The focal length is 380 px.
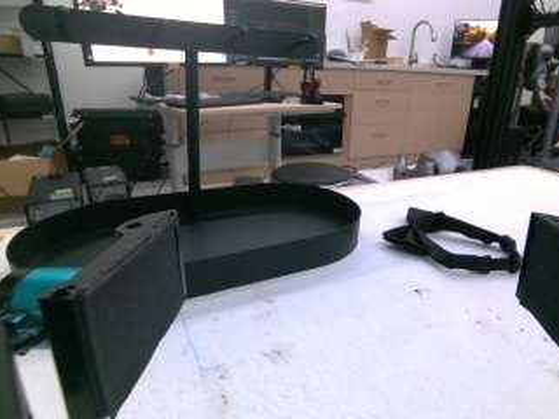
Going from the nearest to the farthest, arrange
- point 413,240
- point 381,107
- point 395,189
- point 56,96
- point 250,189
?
point 413,240 < point 250,189 < point 395,189 < point 56,96 < point 381,107

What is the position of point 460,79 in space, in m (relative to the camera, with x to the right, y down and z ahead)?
(1.619, -1.166, 3.252)

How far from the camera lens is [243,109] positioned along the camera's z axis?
4.860ft

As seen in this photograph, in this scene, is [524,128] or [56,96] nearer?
[56,96]

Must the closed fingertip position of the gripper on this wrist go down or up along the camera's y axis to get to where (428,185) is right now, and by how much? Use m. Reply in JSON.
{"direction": "up", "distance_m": 0.043}

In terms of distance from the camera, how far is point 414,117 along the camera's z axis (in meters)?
3.19

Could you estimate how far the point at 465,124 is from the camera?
11.299 feet

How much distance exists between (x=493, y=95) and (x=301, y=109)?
75.6 centimetres

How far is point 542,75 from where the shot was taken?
3.12 meters

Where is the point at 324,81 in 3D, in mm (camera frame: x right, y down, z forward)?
(334, -949, 2784)

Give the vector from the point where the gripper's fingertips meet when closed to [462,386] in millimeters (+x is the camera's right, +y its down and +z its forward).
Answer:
(80, 90, 86)

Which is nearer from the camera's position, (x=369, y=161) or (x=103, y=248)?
(x=103, y=248)

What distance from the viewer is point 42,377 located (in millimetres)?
214

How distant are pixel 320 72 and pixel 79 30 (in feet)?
8.62

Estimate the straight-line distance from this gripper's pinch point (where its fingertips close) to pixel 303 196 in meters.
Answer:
0.33

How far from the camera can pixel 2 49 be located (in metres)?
2.36

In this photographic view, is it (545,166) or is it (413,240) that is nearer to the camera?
(413,240)

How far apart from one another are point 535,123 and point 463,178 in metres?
3.57

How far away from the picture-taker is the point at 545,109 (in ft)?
10.51

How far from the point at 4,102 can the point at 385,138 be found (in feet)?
8.74

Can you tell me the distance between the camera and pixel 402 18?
336.9cm

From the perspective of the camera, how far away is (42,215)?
1.35 metres

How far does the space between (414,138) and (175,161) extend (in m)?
2.25

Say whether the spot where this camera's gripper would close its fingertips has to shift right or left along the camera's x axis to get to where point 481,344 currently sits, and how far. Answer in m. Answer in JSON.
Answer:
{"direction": "right", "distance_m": 0.108}

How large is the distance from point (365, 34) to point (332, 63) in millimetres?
662

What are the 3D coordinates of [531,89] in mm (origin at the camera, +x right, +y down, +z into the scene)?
(2286, -1086, 3226)

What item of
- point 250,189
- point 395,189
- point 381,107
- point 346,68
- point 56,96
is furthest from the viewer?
point 381,107
